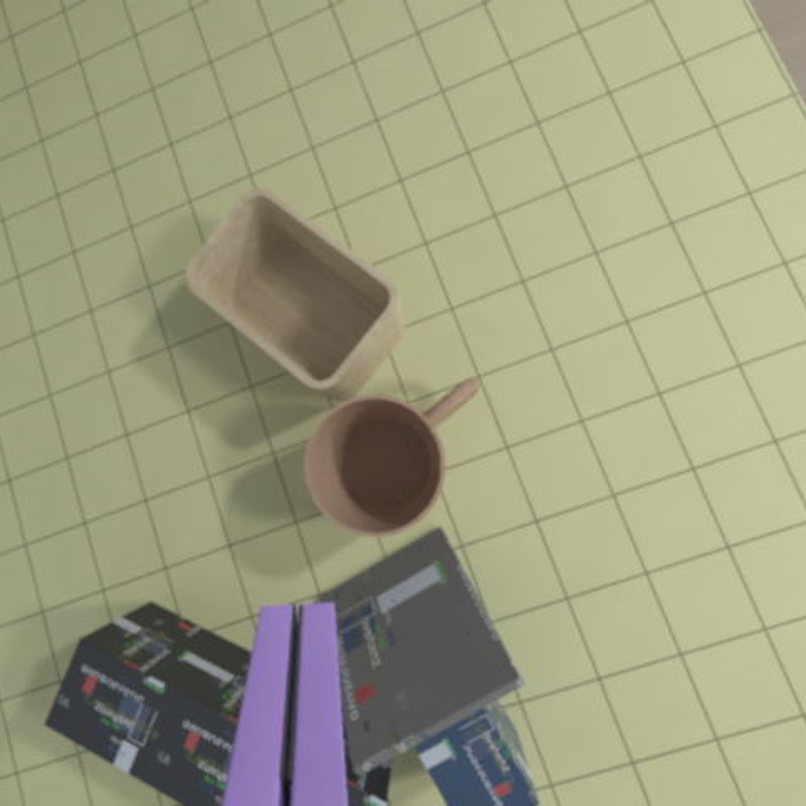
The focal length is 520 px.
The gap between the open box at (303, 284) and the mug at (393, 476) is 0.5 inches.
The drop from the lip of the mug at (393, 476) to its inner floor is 3.2 inches.
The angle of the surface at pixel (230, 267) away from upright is 0°.
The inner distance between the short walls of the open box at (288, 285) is 4.6 inches.
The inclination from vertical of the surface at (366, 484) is 90°.
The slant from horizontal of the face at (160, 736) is 0°.
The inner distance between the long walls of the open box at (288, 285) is 2.9 inches.
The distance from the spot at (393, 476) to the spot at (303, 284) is 6.4 inches.
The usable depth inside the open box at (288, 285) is 2.8 inches.
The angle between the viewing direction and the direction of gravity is 6°.
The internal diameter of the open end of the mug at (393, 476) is 3.0 inches.
